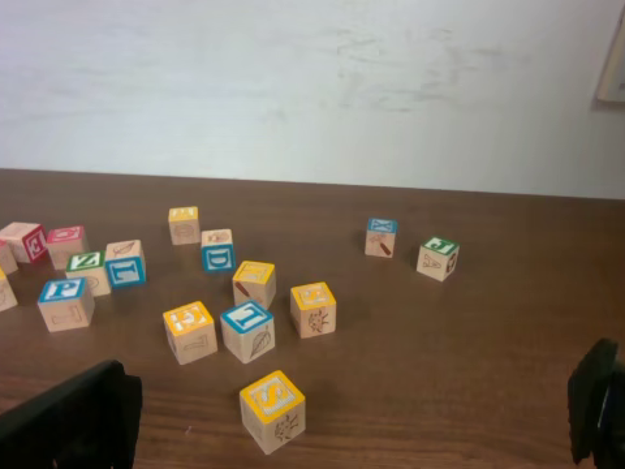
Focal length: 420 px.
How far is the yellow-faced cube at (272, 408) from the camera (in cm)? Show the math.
Physical size ≈ 4.2 cm
Endpoints: (255, 382), (292, 438)
Size in the image = √((292 − 255)² + (438 − 382)²) = 67 px
Depth = focal length × physical size / size in the image = 420 × 4.2 / 67 = 26.3 cm
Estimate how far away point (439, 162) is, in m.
0.616
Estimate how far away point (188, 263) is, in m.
0.440
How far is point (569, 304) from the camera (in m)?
0.405
